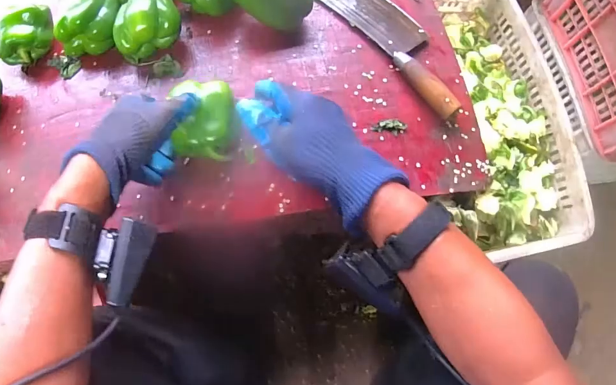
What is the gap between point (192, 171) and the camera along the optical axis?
43.4 cm

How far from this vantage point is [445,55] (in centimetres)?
49.6

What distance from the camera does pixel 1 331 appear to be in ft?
0.609

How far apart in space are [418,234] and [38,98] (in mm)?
496

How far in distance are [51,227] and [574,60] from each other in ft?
2.637

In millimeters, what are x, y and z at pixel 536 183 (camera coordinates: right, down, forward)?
(393, -30, 598)

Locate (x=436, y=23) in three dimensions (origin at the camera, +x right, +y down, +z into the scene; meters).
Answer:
(0.186, -0.242, 0.505)

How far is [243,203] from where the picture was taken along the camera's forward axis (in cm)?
42.7

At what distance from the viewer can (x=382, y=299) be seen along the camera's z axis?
0.323 metres

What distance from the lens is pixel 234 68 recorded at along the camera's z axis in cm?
46.4

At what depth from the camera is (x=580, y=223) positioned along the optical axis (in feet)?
1.770

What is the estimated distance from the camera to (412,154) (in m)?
0.457

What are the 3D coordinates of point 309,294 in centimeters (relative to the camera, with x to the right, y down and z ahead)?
(0.4, 19.8, 75.5)

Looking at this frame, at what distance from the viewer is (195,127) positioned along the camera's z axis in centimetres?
38.7

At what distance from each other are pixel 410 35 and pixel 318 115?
247 millimetres
